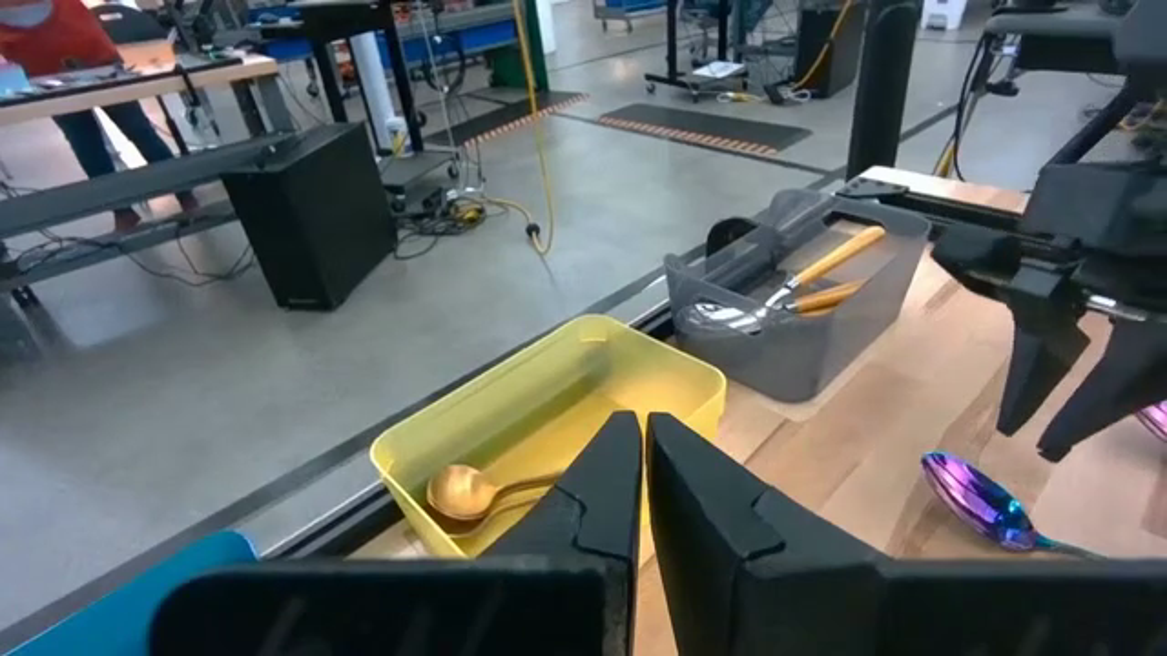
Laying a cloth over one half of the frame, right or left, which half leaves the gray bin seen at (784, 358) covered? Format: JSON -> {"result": "right"}
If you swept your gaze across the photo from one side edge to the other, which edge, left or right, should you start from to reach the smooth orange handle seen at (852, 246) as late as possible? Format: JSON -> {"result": "left"}
